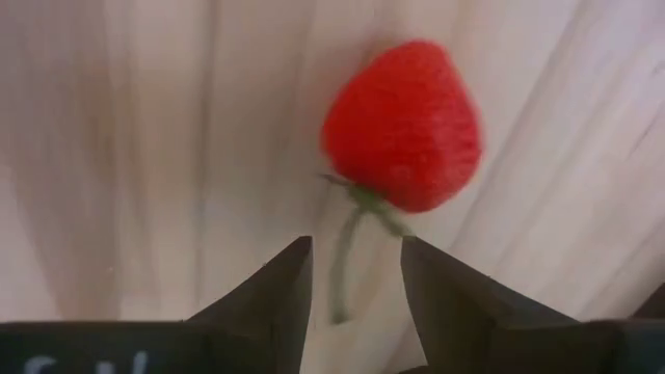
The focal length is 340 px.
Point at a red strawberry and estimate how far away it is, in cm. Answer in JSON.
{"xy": [402, 145], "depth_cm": 8.0}
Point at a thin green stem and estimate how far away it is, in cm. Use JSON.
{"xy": [338, 269], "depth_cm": 13.4}
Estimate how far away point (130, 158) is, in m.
0.094
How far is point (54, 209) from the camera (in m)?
0.098
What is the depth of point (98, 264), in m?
0.111
